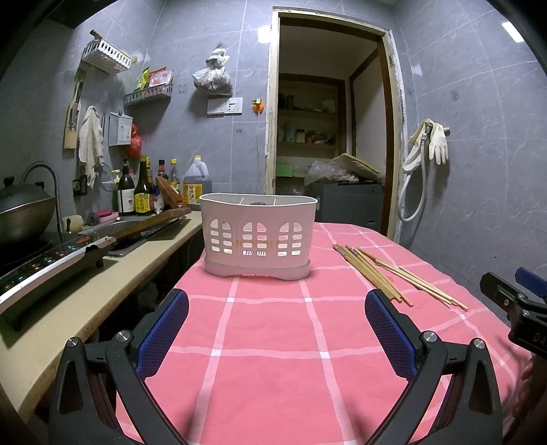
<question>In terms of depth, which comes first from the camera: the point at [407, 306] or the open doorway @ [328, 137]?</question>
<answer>the point at [407, 306]</answer>
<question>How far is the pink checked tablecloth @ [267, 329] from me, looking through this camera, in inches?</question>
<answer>about 8.6 inches</answer>
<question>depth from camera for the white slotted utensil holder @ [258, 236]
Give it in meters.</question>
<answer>about 0.315 meters</answer>
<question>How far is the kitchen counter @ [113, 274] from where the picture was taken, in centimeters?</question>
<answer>about 29.1 centimeters</answer>
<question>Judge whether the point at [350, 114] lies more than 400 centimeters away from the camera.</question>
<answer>no</answer>
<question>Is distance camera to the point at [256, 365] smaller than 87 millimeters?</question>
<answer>no</answer>
